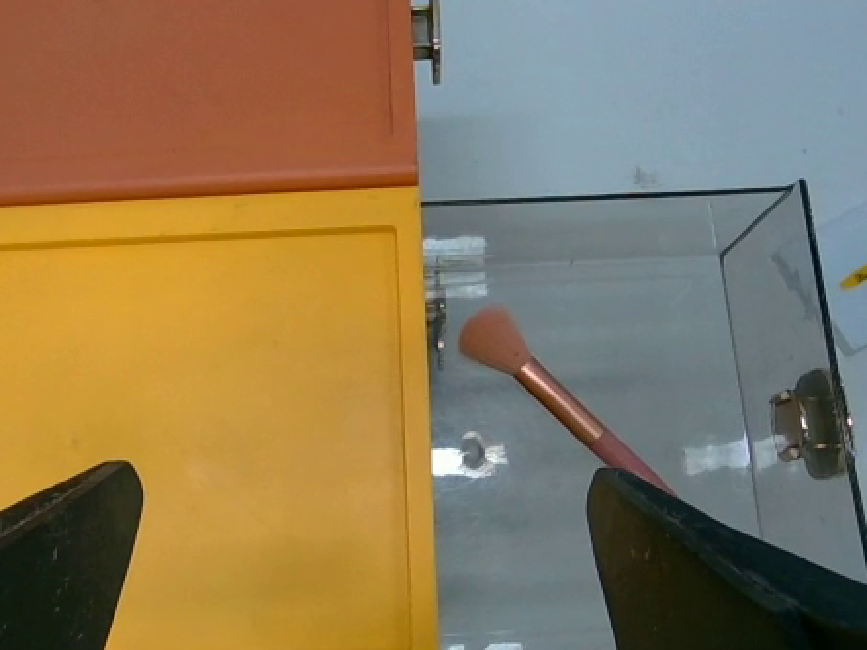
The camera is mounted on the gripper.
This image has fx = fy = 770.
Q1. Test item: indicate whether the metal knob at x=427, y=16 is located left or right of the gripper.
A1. Right

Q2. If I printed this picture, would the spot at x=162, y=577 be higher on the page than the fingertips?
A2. No

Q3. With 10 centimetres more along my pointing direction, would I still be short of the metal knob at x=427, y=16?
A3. Yes

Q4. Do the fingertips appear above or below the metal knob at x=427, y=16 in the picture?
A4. Below

